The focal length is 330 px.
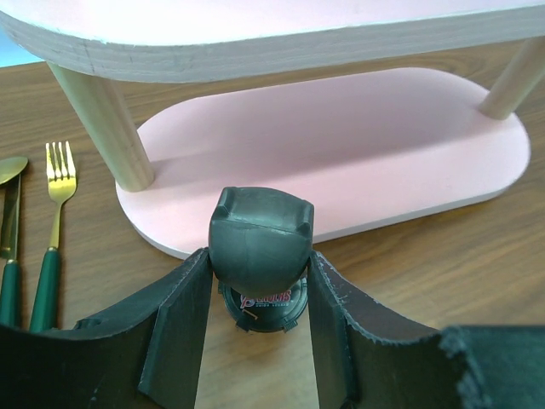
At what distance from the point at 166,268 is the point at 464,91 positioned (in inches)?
14.01

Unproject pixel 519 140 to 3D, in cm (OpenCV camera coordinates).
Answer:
(23.8, -6.6, 32.4)

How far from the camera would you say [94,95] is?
18.8cm

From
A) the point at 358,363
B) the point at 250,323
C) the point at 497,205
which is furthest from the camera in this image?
the point at 497,205

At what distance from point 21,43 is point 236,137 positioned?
197 mm

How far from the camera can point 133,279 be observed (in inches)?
10.22

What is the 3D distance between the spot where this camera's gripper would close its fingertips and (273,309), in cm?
5.8

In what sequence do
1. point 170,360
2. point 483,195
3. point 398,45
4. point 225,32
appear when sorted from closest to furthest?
point 170,360
point 225,32
point 398,45
point 483,195

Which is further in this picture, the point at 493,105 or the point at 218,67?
the point at 493,105

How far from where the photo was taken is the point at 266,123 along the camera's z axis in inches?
12.58

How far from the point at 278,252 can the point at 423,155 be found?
235 millimetres

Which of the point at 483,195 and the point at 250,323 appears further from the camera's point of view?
the point at 483,195

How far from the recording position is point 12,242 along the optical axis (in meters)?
0.267

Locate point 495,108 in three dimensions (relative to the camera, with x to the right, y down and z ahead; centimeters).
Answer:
(21.9, -10.0, 33.1)

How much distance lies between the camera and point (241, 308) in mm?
193

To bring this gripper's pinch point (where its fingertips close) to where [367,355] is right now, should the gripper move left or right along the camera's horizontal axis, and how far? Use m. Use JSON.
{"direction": "right", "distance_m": 0.023}

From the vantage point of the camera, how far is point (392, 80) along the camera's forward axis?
1.203 feet

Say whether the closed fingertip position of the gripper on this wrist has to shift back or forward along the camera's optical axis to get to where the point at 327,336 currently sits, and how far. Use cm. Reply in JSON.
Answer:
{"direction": "back", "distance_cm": 5.4}

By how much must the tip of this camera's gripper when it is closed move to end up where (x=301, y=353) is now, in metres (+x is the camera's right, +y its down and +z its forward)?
(0.025, 0.080, 0.088)

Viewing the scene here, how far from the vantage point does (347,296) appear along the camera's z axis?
0.310 feet

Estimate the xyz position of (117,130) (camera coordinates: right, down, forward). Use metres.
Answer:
(-0.105, -0.050, 0.216)

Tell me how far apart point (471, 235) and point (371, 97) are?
0.551ft

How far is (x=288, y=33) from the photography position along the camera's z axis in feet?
0.364

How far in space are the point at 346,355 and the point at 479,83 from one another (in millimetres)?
466

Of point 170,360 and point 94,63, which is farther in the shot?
point 94,63

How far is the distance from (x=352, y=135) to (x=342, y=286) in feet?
0.781

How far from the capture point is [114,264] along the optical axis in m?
0.265
